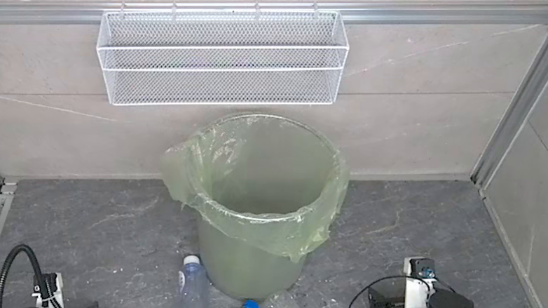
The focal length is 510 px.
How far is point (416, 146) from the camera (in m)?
1.195
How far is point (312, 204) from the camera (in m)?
0.799
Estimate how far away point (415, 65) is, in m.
1.035
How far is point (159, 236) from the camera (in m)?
1.126
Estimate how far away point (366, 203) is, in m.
1.189
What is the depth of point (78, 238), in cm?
112.1
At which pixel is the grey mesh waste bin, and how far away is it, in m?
(244, 268), 0.872 m
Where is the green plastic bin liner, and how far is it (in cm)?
(272, 179), 104.5 cm
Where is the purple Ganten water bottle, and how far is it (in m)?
(193, 285), 1.028 m
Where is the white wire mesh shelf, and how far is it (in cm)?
(218, 64), 95.3 cm
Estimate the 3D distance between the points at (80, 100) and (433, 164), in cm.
84.0
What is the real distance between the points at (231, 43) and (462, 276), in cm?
67.3
